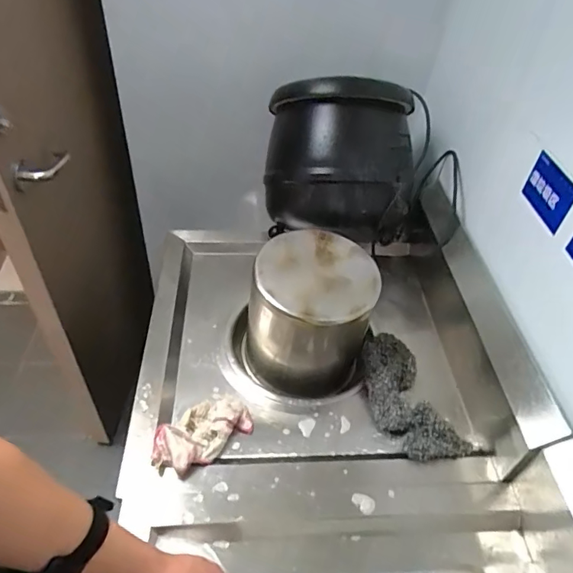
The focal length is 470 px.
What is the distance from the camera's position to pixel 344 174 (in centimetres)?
87.5

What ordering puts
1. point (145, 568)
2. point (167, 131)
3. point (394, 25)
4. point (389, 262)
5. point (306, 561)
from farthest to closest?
point (167, 131) → point (389, 262) → point (394, 25) → point (306, 561) → point (145, 568)

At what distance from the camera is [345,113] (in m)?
0.862

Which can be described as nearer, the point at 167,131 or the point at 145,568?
the point at 145,568

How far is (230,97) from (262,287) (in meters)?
0.603

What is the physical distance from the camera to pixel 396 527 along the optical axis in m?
0.637

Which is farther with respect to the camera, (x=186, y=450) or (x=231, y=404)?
(x=231, y=404)

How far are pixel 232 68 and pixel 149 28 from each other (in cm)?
22.0

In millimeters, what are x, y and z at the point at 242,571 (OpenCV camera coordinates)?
(-56, 368, 603)

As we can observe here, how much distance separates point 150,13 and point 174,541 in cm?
108.3

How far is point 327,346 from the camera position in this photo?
847 millimetres

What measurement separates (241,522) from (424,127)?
812 mm

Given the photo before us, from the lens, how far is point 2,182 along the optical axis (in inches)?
31.35

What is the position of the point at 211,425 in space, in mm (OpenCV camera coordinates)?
(-115, 212, 712)

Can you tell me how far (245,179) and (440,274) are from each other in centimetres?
59.9

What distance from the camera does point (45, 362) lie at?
5.261 ft

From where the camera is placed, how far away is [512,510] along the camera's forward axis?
663 mm

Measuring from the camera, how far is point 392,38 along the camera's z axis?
29.74 inches

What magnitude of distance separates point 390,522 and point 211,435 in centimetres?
28.2

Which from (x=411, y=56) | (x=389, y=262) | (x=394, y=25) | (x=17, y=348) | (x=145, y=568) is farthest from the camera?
(x=17, y=348)

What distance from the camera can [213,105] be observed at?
46.09 inches

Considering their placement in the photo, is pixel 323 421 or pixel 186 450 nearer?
pixel 186 450

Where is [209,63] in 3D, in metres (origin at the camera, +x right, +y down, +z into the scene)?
(-0.178, -0.517, 1.083)
